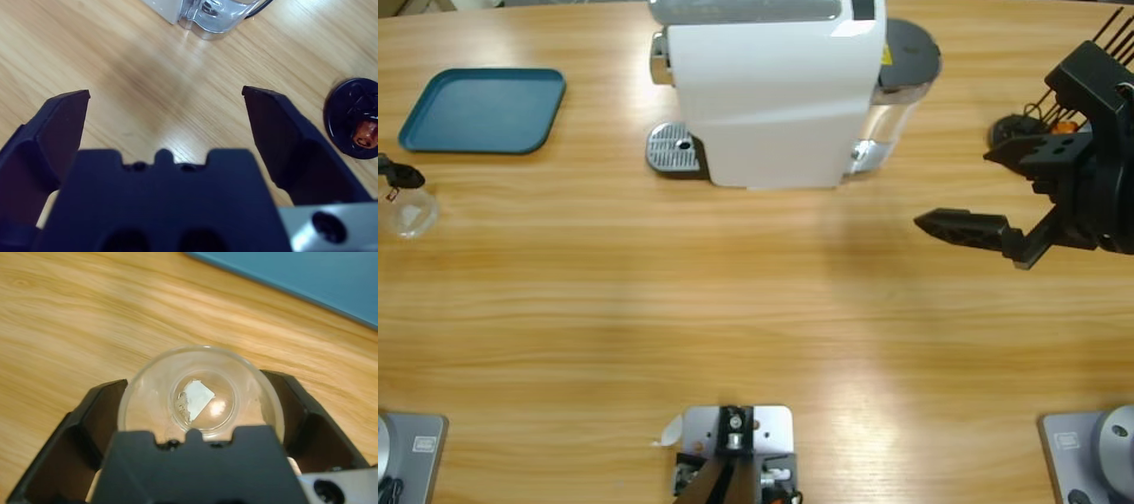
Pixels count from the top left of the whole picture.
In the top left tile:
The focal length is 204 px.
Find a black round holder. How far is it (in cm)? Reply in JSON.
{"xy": [354, 115], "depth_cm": 26.7}
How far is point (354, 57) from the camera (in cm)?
28.6
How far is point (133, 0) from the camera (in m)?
0.28
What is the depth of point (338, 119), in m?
0.27
